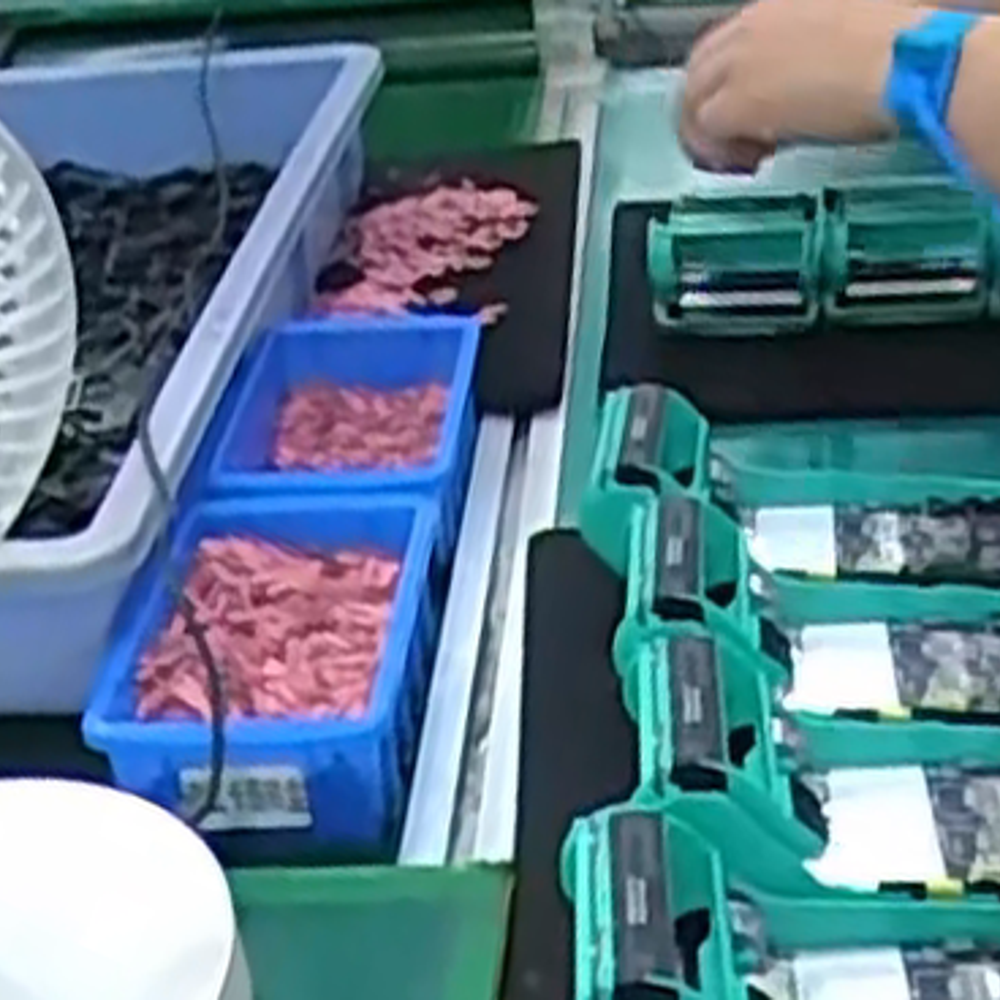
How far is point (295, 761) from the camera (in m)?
0.604
